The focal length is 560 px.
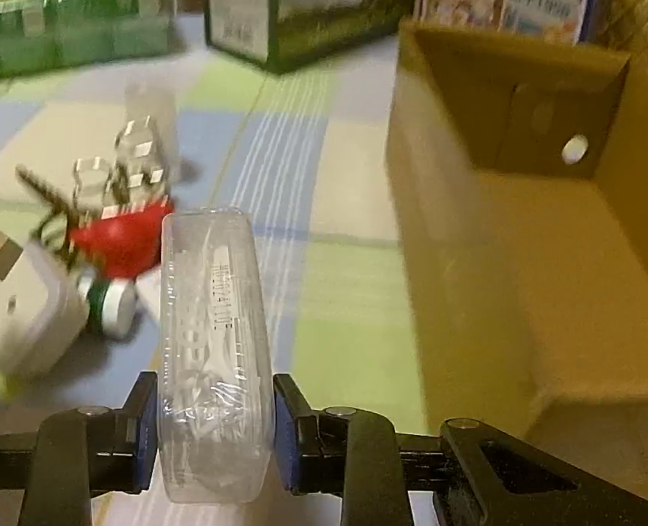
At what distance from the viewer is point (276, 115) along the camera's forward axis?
53.5 cm

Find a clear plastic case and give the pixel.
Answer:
(213, 326)

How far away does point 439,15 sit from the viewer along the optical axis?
67.9 centimetres

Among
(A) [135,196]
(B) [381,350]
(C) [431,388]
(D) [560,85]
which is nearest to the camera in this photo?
(C) [431,388]

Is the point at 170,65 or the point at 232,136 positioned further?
the point at 170,65

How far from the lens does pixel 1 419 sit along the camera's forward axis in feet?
0.86

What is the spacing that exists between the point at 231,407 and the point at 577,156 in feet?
1.53

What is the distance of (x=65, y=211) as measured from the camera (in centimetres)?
33.5

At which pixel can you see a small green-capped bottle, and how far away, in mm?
[115, 308], 301 mm

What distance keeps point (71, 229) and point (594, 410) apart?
1.017ft

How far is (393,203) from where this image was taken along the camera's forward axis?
0.44m

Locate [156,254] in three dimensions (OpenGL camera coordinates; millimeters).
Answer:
(-107, 5, -349)

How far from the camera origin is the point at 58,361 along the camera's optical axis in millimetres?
297

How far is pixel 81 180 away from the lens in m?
0.42

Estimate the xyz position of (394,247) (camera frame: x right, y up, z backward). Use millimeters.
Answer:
(51, 11, -405)

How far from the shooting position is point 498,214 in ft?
1.46

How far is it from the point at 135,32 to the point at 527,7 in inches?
18.30

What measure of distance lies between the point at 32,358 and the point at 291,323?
154 millimetres

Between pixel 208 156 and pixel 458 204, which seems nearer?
pixel 458 204
